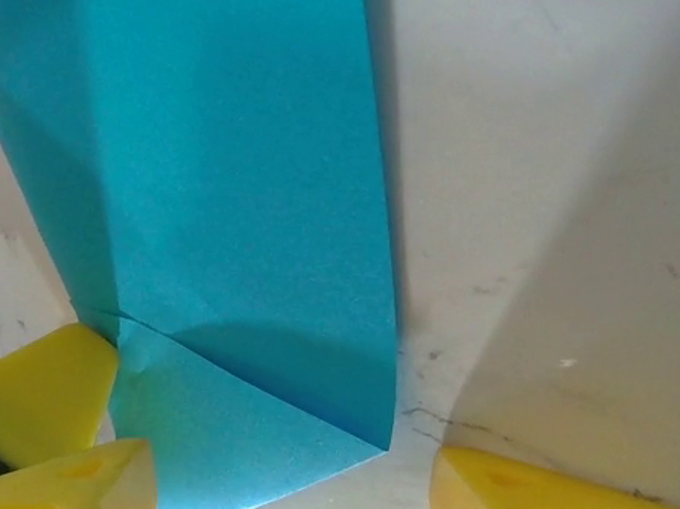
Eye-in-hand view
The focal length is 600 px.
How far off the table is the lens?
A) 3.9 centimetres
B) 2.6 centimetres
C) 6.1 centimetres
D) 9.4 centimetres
C
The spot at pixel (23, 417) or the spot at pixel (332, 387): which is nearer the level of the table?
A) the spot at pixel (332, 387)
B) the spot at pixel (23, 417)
A
